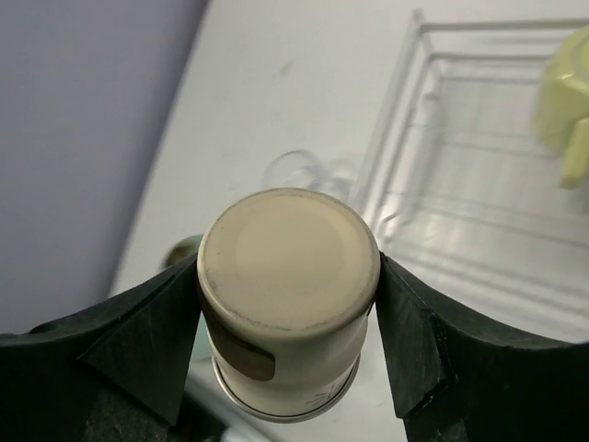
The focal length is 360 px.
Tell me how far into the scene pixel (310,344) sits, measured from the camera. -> 4.5 in
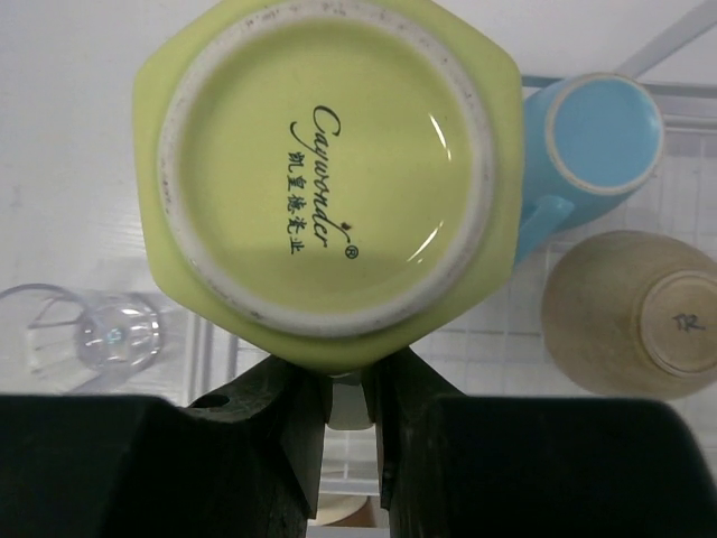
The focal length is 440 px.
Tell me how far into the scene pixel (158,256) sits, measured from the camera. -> 3.2 in
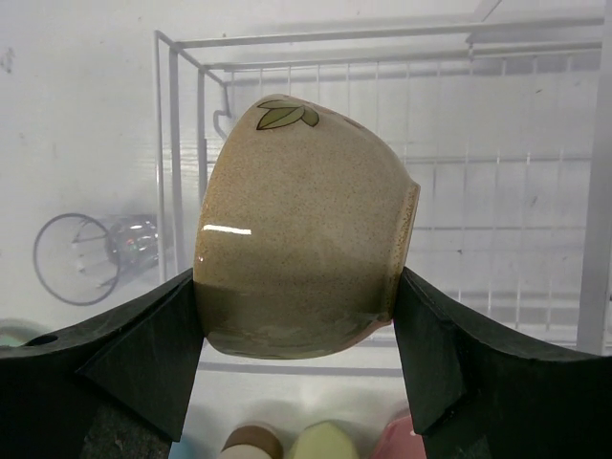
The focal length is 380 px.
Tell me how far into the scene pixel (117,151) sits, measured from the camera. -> 16.0 in
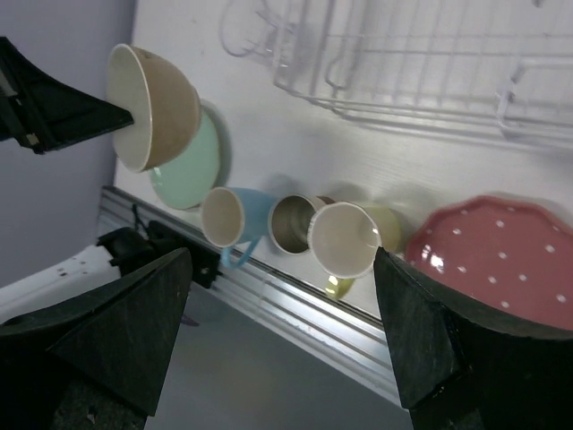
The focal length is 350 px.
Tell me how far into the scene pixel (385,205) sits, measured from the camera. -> 18.2 in
